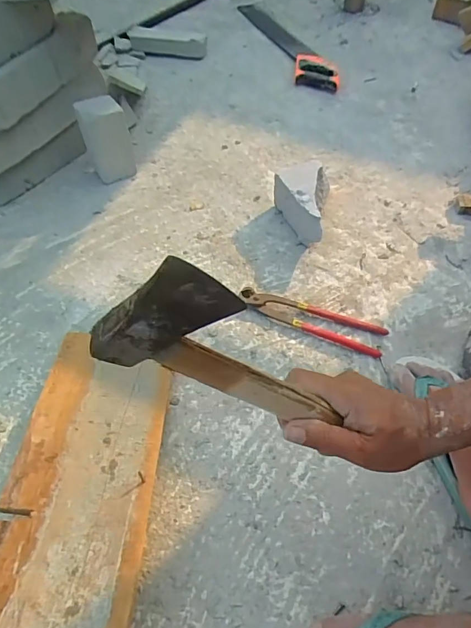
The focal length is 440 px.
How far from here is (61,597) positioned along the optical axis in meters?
0.406

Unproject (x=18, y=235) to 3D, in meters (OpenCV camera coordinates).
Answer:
(-0.390, -0.140, 0.818)

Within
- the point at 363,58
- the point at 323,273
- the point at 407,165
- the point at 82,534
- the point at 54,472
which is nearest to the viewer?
the point at 82,534

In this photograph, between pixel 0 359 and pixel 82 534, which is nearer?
pixel 82 534

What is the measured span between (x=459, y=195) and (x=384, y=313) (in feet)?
1.150

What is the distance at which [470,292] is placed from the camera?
0.741m

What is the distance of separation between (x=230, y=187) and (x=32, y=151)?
1.181 feet

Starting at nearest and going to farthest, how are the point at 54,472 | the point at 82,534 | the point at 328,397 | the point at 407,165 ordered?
the point at 328,397, the point at 82,534, the point at 54,472, the point at 407,165

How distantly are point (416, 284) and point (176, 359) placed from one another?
1.968ft

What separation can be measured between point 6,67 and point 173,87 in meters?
0.452

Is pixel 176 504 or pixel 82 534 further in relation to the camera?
pixel 176 504

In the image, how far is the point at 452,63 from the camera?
1186 mm

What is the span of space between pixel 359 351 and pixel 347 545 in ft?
0.921

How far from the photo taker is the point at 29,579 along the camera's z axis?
0.414 m

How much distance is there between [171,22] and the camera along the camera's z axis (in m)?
1.214

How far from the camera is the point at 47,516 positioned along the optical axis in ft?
1.513

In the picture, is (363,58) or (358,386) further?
(363,58)

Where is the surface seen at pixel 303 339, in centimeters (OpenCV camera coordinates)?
(10.8, 4.1, 68.9)

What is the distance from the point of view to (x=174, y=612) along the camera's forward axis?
477mm

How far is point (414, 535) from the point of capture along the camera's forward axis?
0.518m

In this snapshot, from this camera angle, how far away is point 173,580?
49.6 centimetres

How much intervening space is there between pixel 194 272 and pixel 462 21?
1.471 metres

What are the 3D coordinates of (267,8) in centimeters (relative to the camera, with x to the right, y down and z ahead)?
(9.5, -88.4, 133.6)
